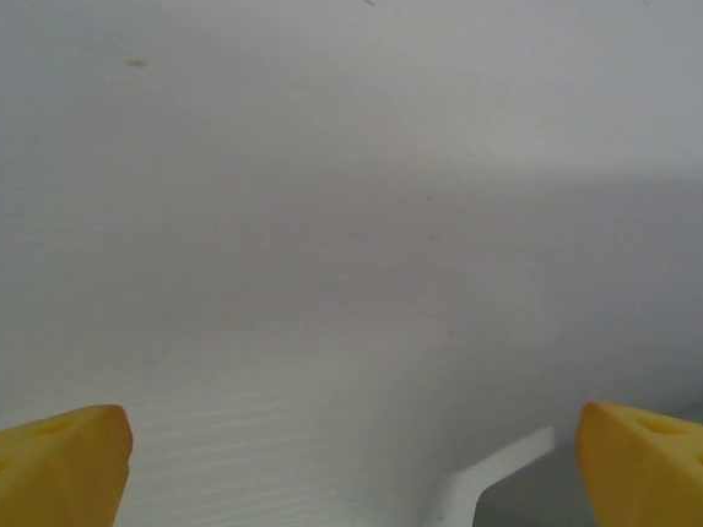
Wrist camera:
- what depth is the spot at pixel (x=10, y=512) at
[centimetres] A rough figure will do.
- ~6 cm
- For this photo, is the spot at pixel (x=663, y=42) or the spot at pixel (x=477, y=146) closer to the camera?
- the spot at pixel (x=477, y=146)
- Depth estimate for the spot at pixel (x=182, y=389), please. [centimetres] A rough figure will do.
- ~13 cm
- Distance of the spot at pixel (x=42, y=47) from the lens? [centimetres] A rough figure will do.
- ~12 cm
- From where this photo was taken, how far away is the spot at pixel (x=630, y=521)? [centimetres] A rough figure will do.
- ~8 cm
